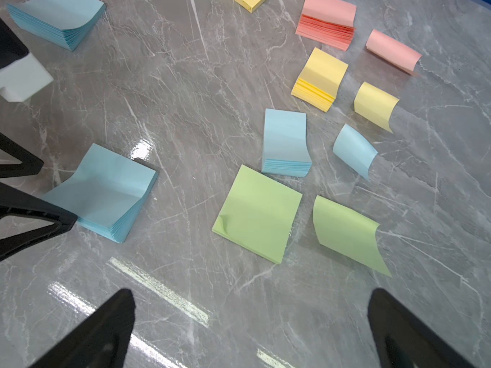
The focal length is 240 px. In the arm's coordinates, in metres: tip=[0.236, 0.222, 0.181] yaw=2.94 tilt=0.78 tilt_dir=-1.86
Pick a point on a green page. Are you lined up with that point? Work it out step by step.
Green page: at (257, 212)
Going straight down, the gripper lands at: (239, 268)
Error right in the image ≈ 0.018 m
Error up in the image ≈ 0.054 m
Image right, in the arm's axes = (cos(yaw), sin(yaw)) = (cos(2.94), sin(2.94)) = (-0.980, 0.200)
Image up, in the arm's axes = (-sin(yaw), cos(yaw)) = (-0.200, -0.980)
Move = error right × image right + error up × image up = 0.018 × (-0.980, 0.200) + 0.054 × (-0.200, -0.980) = (-0.028, -0.049) m
Target = tip + move = (0.236, 0.222) + (-0.028, -0.049) = (0.208, 0.173) m
Distance to move = √((-0.028)² + (-0.049)²) = 0.056 m
Lined up (within 0.02 m)? 0.056 ≥ 0.02, so no
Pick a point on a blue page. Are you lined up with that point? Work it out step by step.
Blue page: at (354, 149)
Going straight down, the gripper lands at: (239, 268)
Error right in the image ≈ 0.138 m
Error up in the image ≈ 0.128 m
Image right, in the arm's axes = (cos(yaw), sin(yaw)) = (cos(2.94), sin(2.94)) = (-0.980, 0.200)
Image up, in the arm's axes = (-sin(yaw), cos(yaw)) = (-0.200, -0.980)
Move = error right × image right + error up × image up = 0.138 × (-0.980, 0.200) + 0.128 × (-0.200, -0.980) = (-0.161, -0.098) m
Target = tip + move = (0.236, 0.222) + (-0.161, -0.098) = (0.075, 0.124) m
Distance to move = √((-0.161)² + (-0.098)²) = 0.188 m
Lined up (within 0.02 m)? 0.188 ≥ 0.02, so no
